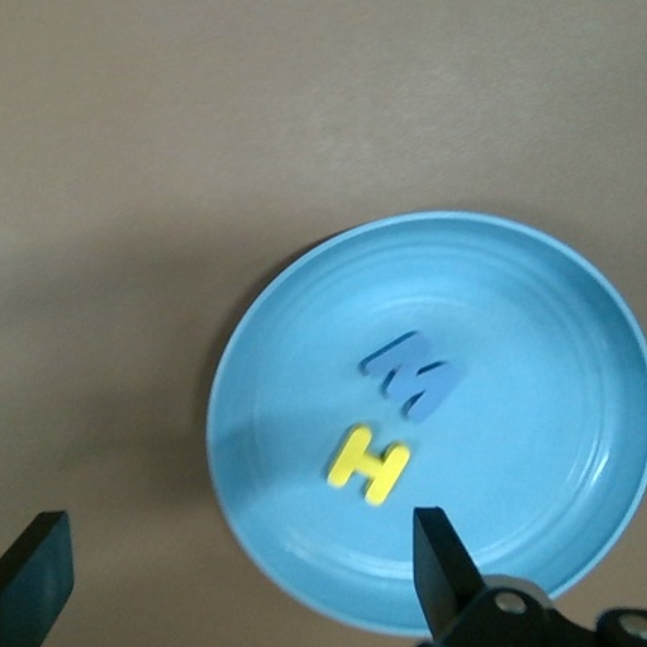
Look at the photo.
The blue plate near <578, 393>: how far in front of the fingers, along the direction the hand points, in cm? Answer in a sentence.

The forward distance from the fingertips along the gripper's pointing direction to the blue plate near <578, 393> is 10.5cm.

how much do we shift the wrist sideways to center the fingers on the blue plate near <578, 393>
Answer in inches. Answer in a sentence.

Compared with the fingertips, the blue plate near <578, 393> sits off to the side by 5.9in right.

